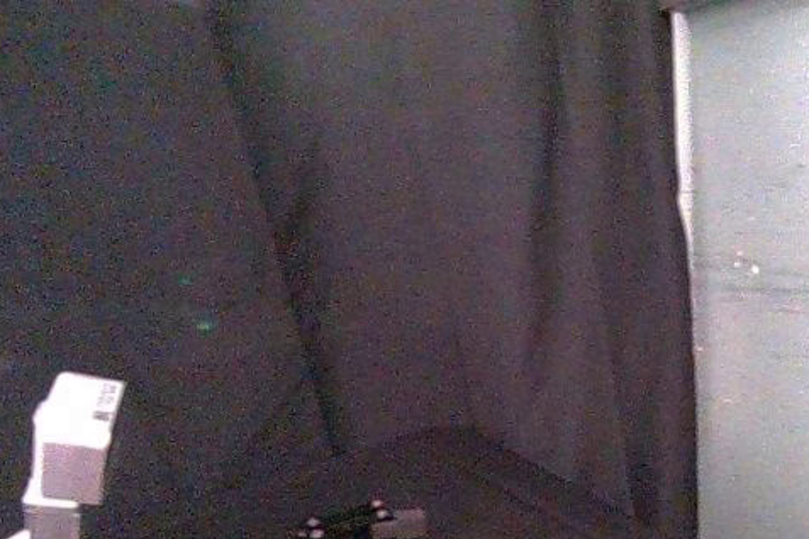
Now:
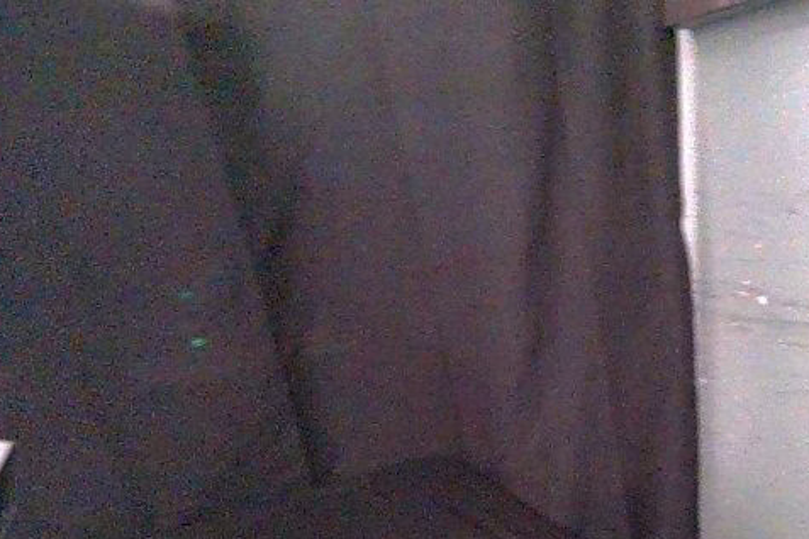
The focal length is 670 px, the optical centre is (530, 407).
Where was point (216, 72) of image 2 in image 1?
[238, 63]
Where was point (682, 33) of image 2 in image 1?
[676, 16]
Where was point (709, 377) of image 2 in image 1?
[706, 344]
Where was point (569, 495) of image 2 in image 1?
[575, 462]
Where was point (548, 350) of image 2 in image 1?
[554, 323]
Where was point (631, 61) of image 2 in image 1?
[628, 46]
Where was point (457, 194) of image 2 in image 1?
[465, 176]
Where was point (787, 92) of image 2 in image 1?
[776, 73]
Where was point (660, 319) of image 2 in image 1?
[659, 291]
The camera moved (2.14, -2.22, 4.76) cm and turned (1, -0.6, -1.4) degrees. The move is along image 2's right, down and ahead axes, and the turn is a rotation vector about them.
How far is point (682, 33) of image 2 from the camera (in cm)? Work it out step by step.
Same point in image 1: (676, 16)
Lens distortion: small
Corrected for the turn = (676, 16) rotated by (-1, 0.6, 1.4) degrees = (691, 34)
Disparity in x = 691 - 682 = 9 px, too small to triangulate
Depth by eye: about 73.4 cm
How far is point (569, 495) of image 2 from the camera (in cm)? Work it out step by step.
Same point in image 1: (575, 462)
Lens distortion: small
Corrected for the turn = (575, 462) rotated by (-1, 0.6, 1.4) degrees = (581, 475)
Disparity in y = 475 - 495 = -20 px
Pixels from centre = 475 - 407 = 68 px
Depth = (focal length * move down - pixels from centre * move ahead) / disparity = (670 * (-2.22) - 68 * 4.76) / (-20) = (-1487.4 - 323.68) / (-20) = -1811.08 / (-20) = 90.6 cm
